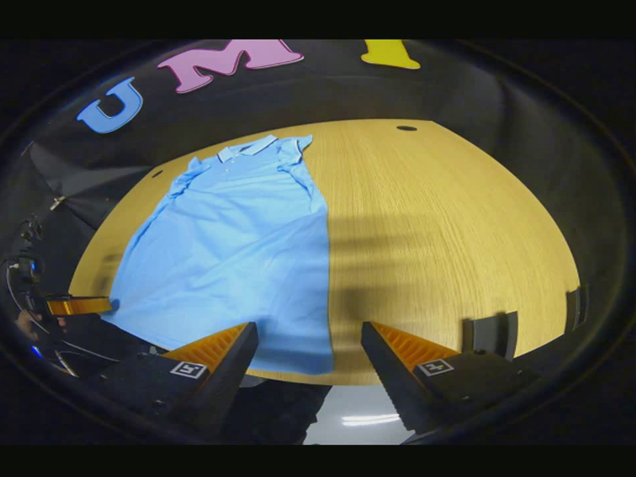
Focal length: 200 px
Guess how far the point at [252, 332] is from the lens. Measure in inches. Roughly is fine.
5

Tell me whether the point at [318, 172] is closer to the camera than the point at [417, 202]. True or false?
False

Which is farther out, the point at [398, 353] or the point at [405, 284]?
point at [405, 284]

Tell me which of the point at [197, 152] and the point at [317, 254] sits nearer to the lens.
point at [317, 254]

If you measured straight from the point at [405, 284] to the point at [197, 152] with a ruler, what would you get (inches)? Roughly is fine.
33

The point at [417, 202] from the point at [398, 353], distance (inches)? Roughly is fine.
9

